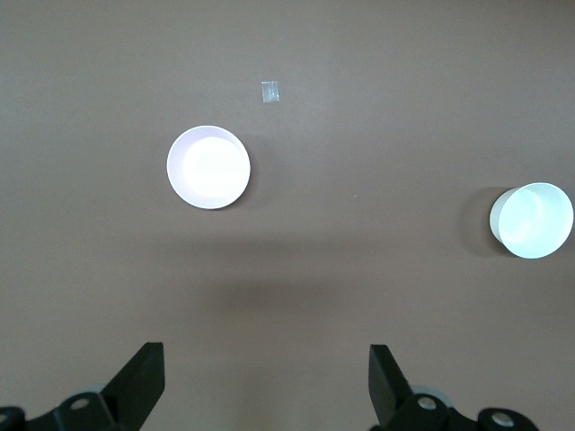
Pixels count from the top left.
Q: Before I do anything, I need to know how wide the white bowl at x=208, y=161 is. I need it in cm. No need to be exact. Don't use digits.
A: twelve centimetres
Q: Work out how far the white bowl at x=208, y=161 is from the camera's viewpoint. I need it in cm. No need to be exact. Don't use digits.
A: fifty-four centimetres
